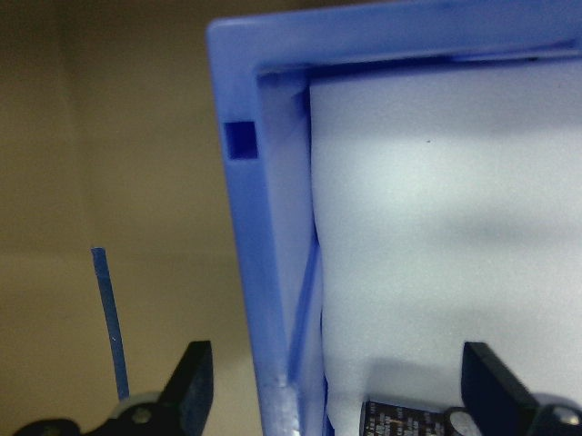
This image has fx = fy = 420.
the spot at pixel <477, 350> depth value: 5.2 in
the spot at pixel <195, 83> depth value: 9.4 in
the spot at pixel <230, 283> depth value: 11.0 in
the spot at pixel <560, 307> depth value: 8.8 in
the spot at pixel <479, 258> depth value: 8.7 in
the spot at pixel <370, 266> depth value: 9.1 in
